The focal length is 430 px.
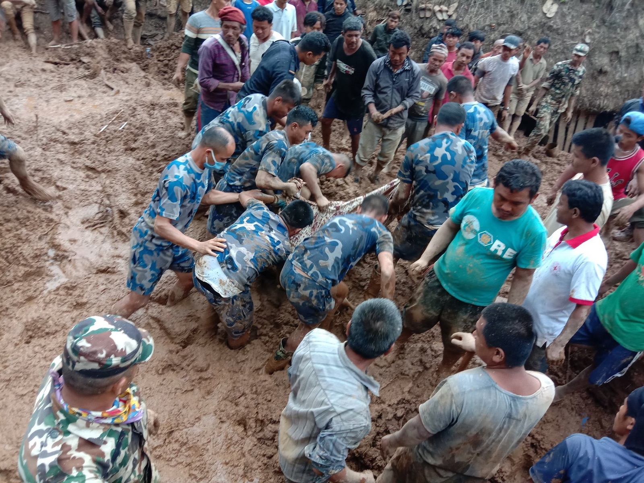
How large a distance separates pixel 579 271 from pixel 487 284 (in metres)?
0.54

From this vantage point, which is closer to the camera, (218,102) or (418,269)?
(418,269)

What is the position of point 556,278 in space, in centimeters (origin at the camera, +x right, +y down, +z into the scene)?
(151, 24, 279)

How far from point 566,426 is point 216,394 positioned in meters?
2.77

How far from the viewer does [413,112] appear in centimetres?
568

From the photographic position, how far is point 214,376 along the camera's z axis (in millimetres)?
3434

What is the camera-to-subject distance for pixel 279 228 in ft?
10.9

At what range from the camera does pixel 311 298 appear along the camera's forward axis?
302cm

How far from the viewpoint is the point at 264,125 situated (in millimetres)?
3867

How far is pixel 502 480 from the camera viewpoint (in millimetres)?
2979

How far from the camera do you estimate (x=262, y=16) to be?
15.8 ft

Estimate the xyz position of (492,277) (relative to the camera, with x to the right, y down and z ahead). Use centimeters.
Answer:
(113, 24, 287)

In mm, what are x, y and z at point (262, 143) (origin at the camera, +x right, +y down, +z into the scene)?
(-500, -819, 3605)

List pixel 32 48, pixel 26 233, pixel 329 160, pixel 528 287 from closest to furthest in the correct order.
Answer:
pixel 528 287, pixel 329 160, pixel 26 233, pixel 32 48

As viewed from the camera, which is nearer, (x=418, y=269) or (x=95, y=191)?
(x=418, y=269)

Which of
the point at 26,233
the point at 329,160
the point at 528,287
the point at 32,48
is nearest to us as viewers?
the point at 528,287

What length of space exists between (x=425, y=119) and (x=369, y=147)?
0.97 meters

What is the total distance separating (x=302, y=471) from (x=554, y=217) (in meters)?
3.01

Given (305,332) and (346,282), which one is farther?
(346,282)

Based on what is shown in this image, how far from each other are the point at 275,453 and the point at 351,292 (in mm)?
1720

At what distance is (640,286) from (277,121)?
3102 mm

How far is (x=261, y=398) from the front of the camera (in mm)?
3293

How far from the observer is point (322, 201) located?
357 cm
